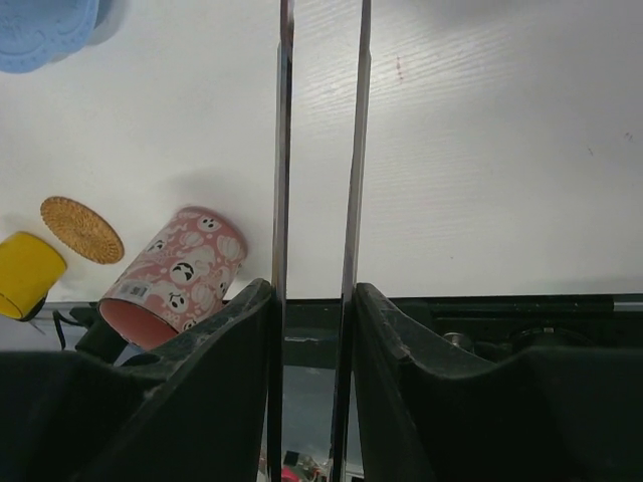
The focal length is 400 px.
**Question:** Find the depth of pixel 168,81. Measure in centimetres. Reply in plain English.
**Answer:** In camera coordinates, pixel 168,81 has a depth of 29.3 centimeters.

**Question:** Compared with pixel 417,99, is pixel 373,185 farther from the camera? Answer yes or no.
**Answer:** yes

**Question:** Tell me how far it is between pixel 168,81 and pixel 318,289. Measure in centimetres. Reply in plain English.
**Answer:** The estimated distance from pixel 318,289 to pixel 168,81 is 23.9 centimeters.

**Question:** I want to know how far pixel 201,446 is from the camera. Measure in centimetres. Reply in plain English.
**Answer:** Pixel 201,446 is at a depth of 6.3 centimeters.

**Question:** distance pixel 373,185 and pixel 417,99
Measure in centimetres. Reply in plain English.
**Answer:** Taking depth into account, pixel 373,185 and pixel 417,99 are 7.5 centimeters apart.

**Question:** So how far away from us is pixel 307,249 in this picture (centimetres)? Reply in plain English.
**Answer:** The estimated depth of pixel 307,249 from the camera is 37.6 centimeters.

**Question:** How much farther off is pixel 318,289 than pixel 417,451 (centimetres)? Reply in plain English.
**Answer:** The additional distance from the camera to pixel 318,289, beyond pixel 417,451, is 35.4 centimeters.

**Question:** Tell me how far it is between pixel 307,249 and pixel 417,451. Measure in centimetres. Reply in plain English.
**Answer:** Pixel 307,249 and pixel 417,451 sit about 31.6 centimeters from each other.

